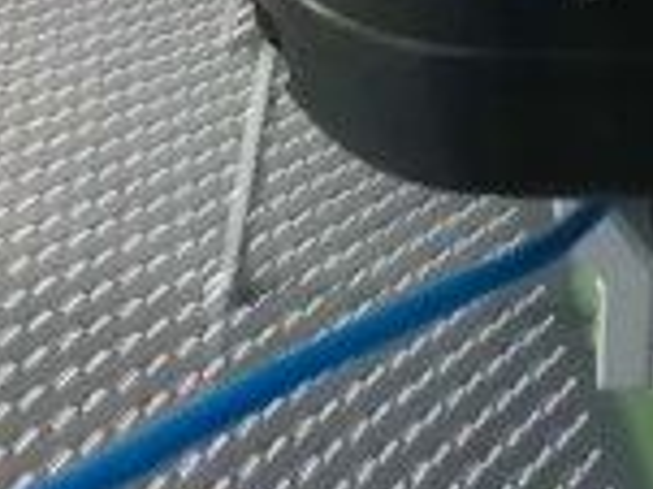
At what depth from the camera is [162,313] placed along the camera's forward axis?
51.3 centimetres

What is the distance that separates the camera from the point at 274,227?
0.573m

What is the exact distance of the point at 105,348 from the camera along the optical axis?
0.494 meters

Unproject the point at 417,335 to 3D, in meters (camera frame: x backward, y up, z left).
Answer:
(-0.528, -0.036, -0.036)

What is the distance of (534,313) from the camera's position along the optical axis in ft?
1.820

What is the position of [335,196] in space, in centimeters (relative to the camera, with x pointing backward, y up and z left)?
(-60.0, 2.1, -0.4)

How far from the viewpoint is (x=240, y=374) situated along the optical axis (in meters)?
0.492

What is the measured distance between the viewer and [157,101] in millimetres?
637

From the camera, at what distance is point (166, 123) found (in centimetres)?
62.2

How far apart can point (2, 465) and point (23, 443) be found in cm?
1.1

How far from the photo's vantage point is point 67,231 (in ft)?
1.786

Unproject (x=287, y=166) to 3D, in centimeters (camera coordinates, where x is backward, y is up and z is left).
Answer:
(-61.2, 3.5, 1.7)

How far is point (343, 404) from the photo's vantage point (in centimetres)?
49.0

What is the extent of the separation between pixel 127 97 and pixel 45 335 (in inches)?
6.84

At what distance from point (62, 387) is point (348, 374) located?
0.102 m

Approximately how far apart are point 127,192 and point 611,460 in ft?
0.763

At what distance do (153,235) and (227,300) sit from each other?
1.92 inches
